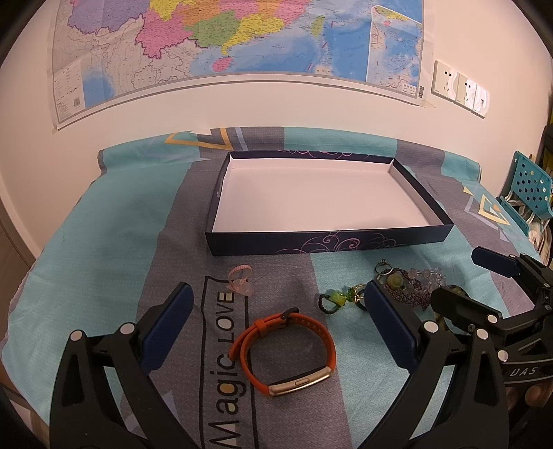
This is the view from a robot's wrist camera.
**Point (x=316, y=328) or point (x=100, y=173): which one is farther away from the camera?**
point (x=100, y=173)

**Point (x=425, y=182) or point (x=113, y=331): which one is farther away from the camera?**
point (x=425, y=182)

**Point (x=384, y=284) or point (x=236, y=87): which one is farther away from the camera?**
point (x=236, y=87)

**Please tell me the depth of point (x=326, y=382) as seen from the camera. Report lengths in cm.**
12 centimeters

